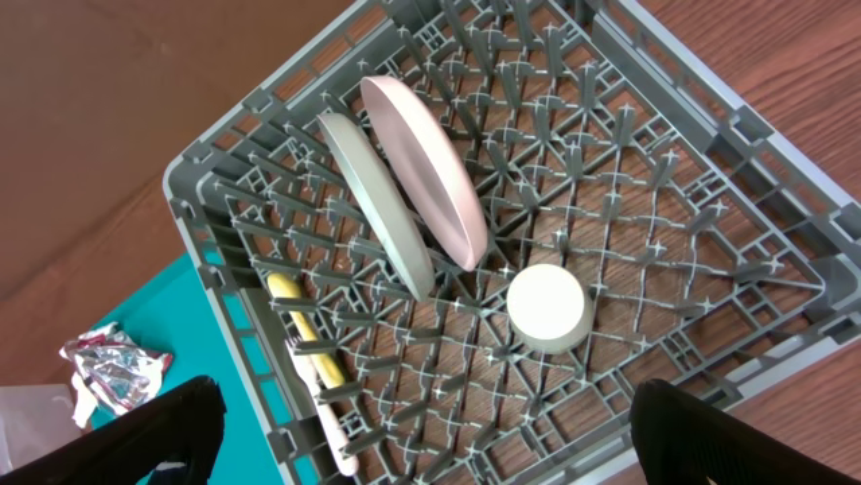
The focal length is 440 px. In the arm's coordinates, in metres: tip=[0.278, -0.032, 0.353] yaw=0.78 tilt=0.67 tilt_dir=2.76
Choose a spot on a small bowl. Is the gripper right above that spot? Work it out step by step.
Small bowl: pixel (548, 303)
Spot straight below the gripper: (529, 343)
Error right in the image ≈ 0.016 m
Error up in the image ≈ 0.029 m
Image right, in the arm's axes = (cos(yaw), sin(yaw)) = (cos(0.78), sin(0.78)) = (0.711, 0.703)
Image up, in the arm's axes = (-sin(yaw), cos(yaw)) = (-0.703, 0.711)
Move = error right × image right + error up × image up = 0.016 × (0.711, 0.703) + 0.029 × (-0.703, 0.711) = (-0.009, 0.032) m
New position = tip + move = (0.278, -0.032) + (-0.009, 0.032) = (0.269, 0.000) m
Distance to move = √((-0.009)² + 0.032²) = 0.033 m
Lined up (within 0.02 m)? 0.033 ≥ 0.02, so no
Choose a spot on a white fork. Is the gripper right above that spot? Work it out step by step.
White fork: pixel (332, 429)
Spot straight below the gripper: (529, 343)
Error right in the image ≈ -0.209 m
Error up in the image ≈ -0.096 m
Image right, in the arm's axes = (cos(yaw), sin(yaw)) = (cos(0.78), sin(0.78)) = (0.711, 0.703)
Image up, in the arm's axes = (-sin(yaw), cos(yaw)) = (-0.703, 0.711)
Move = error right × image right + error up × image up = -0.209 × (0.711, 0.703) + (-0.096) × (-0.703, 0.711) = (-0.081, -0.215) m
New position = tip + move = (0.278, -0.032) + (-0.081, -0.215) = (0.197, -0.247) m
Distance to move = √((-0.081)² + (-0.215)²) = 0.230 m
Lined up (within 0.02 m)? 0.230 ≥ 0.02, so no
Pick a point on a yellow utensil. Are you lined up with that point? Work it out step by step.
Yellow utensil: pixel (283, 284)
Spot straight below the gripper: (529, 343)
Error right in the image ≈ -0.280 m
Error up in the image ≈ 0.055 m
Image right, in the arm's axes = (cos(yaw), sin(yaw)) = (cos(0.78), sin(0.78)) = (0.711, 0.703)
Image up, in the arm's axes = (-sin(yaw), cos(yaw)) = (-0.703, 0.711)
Move = error right × image right + error up × image up = -0.280 × (0.711, 0.703) + 0.055 × (-0.703, 0.711) = (-0.238, -0.158) m
New position = tip + move = (0.278, -0.032) + (-0.238, -0.158) = (0.040, -0.190) m
Distance to move = √((-0.238)² + (-0.158)²) = 0.286 m
Lined up (within 0.02 m)? 0.286 ≥ 0.02, so no
